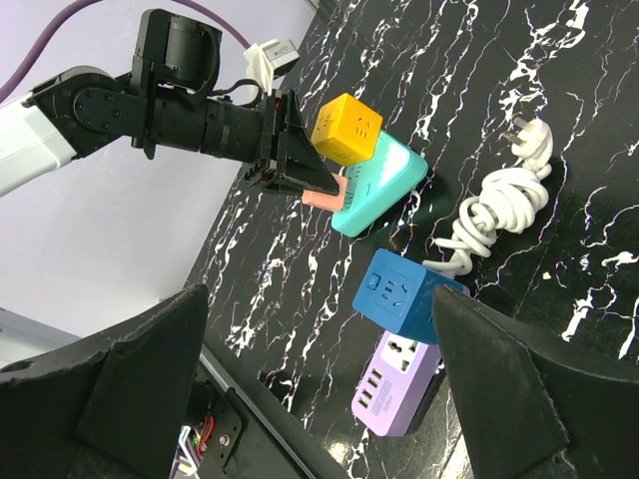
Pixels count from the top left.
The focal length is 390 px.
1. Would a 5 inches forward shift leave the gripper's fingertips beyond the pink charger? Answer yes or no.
no
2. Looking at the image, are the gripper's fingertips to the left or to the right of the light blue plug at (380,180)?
left
